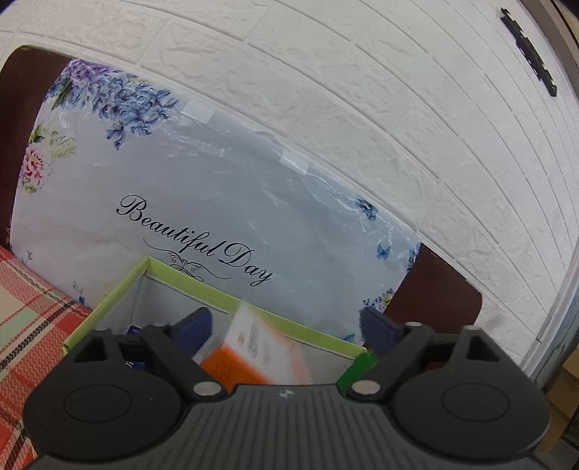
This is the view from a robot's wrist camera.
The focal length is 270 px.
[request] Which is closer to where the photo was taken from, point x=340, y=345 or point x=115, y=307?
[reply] point x=115, y=307
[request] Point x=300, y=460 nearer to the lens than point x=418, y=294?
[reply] yes
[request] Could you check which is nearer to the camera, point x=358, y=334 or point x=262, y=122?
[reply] point x=262, y=122
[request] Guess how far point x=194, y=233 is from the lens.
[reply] 25.5 centimeters
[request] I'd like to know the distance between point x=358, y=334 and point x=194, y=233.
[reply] 23.2 centimeters
